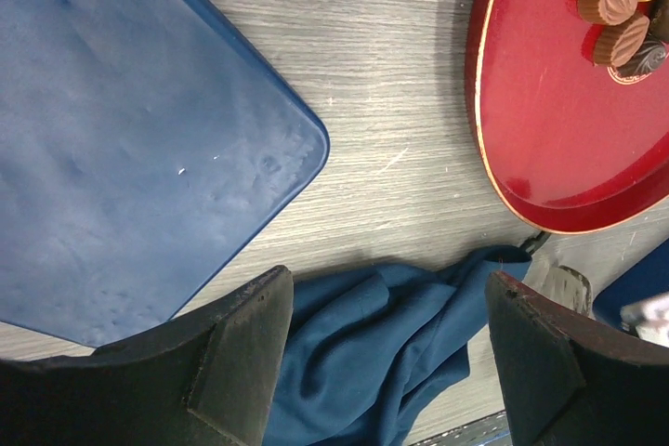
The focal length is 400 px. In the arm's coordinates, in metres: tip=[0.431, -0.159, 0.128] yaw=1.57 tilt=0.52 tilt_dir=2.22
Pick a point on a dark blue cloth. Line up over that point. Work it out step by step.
Dark blue cloth: pixel (389, 318)
Spot straight below the gripper: (316, 172)
Error right in the picture ~ 0.035 m
Error up in the picture ~ -0.111 m
Picture right, in the arm's axes = (cos(yaw), sin(yaw)) = (cos(1.57), sin(1.57)) = (0.001, 1.000)
Picture up, in the arm's axes = (-sin(yaw), cos(yaw)) = (-1.000, 0.001)
Move = error right * picture right + error up * picture up = 0.035 * (0.001, 1.000) + (-0.111) * (-1.000, 0.001) = (0.111, 0.035) m
New position = tip + move = (0.431, -0.159) + (0.111, 0.035) = (0.542, -0.124) m
Distance to move = sqrt(0.111**2 + 0.035**2) = 0.116 m
Lined up before the move (within 0.02 m)? 0.116 >= 0.02, so no
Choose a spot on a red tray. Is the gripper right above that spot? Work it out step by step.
Red tray: pixel (595, 141)
Spot straight below the gripper: (316, 172)
Error right in the picture ~ 0.224 m
Error up in the picture ~ -0.019 m (measured parallel to the ground, though from here the point appears above the landing spot)
Picture right, in the arm's axes = (cos(yaw), sin(yaw)) = (cos(1.57), sin(1.57)) = (0.001, 1.000)
Picture up, in the arm's axes = (-sin(yaw), cos(yaw)) = (-1.000, 0.001)
Move = error right * picture right + error up * picture up = 0.224 * (0.001, 1.000) + (-0.019) * (-1.000, 0.001) = (0.019, 0.224) m
New position = tip + move = (0.431, -0.159) + (0.019, 0.224) = (0.450, 0.065) m
Distance to move = sqrt(0.019**2 + 0.224**2) = 0.225 m
Lined up (within 0.02 m)? 0.225 >= 0.02, so no
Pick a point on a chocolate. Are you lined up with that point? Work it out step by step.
Chocolate: pixel (622, 37)
Spot straight below the gripper: (316, 172)
Error right in the picture ~ 0.198 m
Error up in the picture ~ 0.060 m
Picture right, in the arm's axes = (cos(yaw), sin(yaw)) = (cos(1.57), sin(1.57)) = (0.001, 1.000)
Picture up, in the arm's axes = (-sin(yaw), cos(yaw)) = (-1.000, 0.001)
Move = error right * picture right + error up * picture up = 0.198 * (0.001, 1.000) + 0.060 * (-1.000, 0.001) = (-0.060, 0.198) m
New position = tip + move = (0.431, -0.159) + (-0.060, 0.198) = (0.371, 0.039) m
Distance to move = sqrt((-0.060)**2 + 0.198**2) = 0.207 m
Lined up (within 0.02 m)? 0.207 >= 0.02, so no
